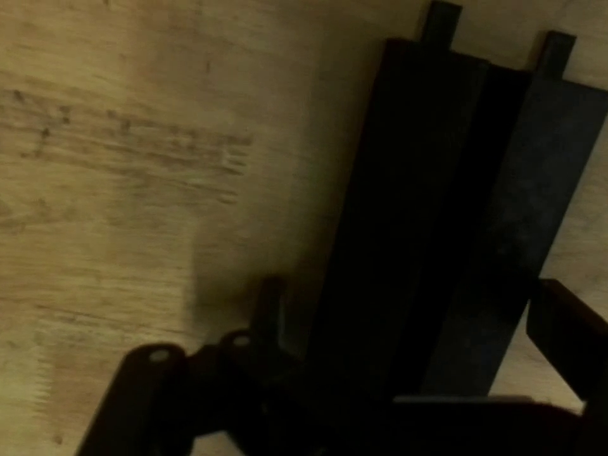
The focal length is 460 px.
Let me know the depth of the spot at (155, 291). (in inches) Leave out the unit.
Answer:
6.2
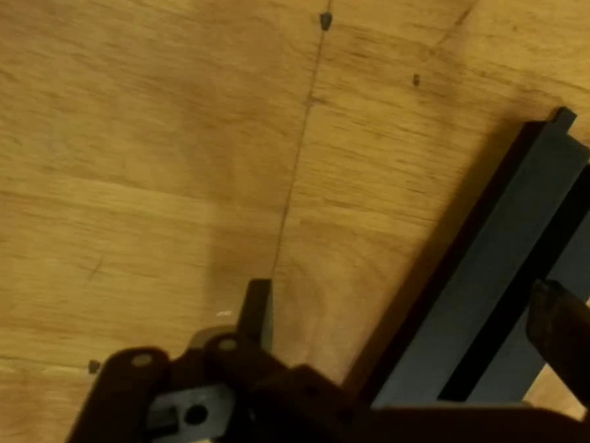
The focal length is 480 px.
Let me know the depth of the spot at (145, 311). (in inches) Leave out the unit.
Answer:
7.7
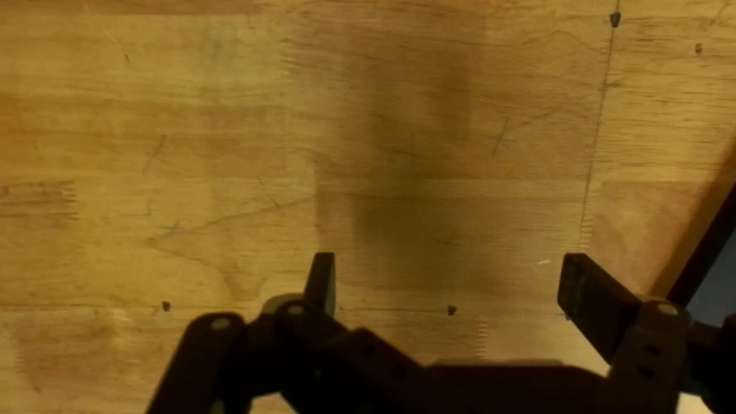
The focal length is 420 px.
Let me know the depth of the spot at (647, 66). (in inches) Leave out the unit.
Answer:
7.8
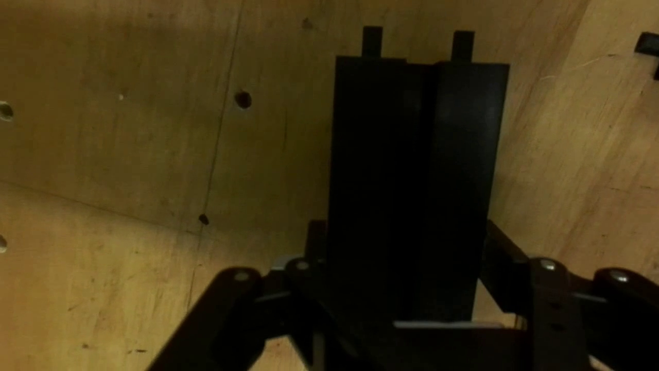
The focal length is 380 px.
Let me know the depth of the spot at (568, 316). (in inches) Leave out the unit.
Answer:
3.6
